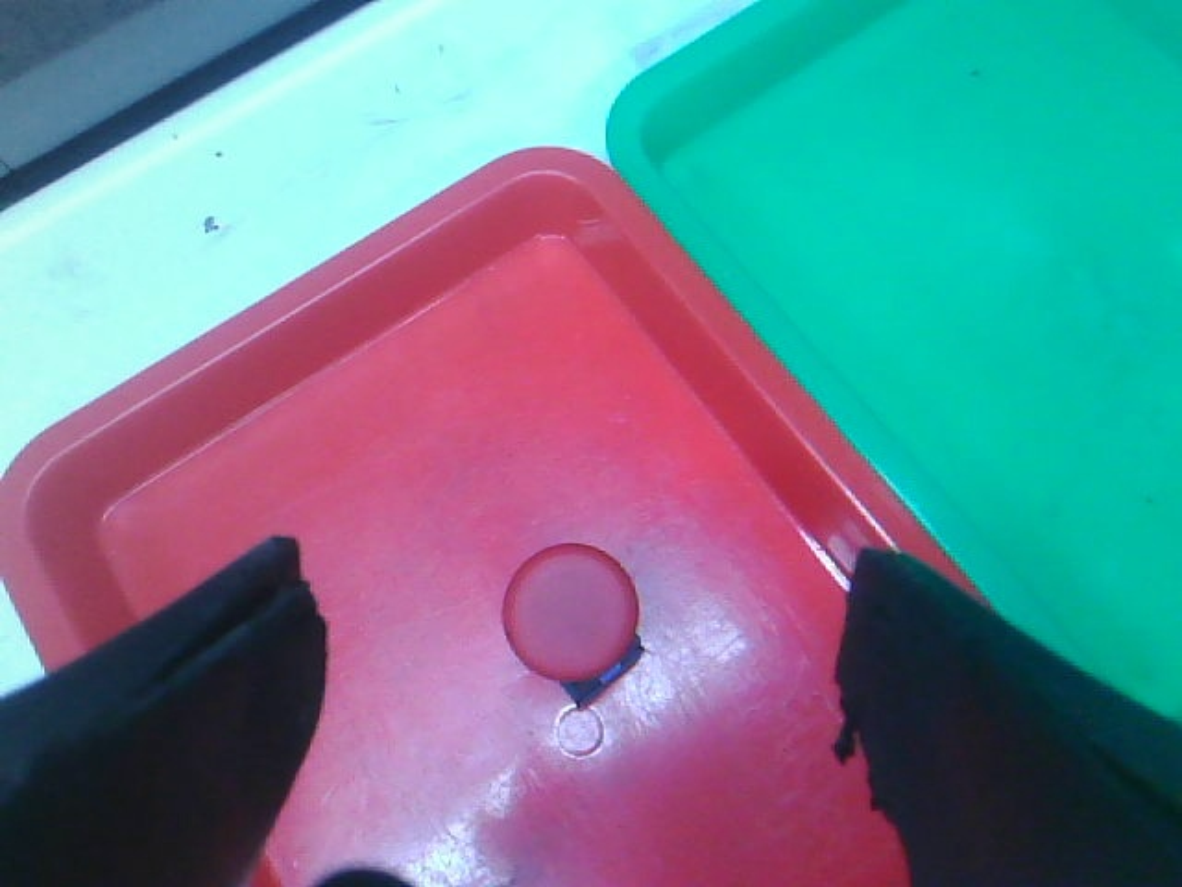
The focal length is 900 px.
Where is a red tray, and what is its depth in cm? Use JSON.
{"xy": [510, 377], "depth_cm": 35.7}
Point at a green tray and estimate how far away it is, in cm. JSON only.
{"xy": [929, 189], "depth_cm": 38.2}
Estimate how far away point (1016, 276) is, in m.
0.36
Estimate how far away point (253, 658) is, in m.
0.09
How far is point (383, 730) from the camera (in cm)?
31.0
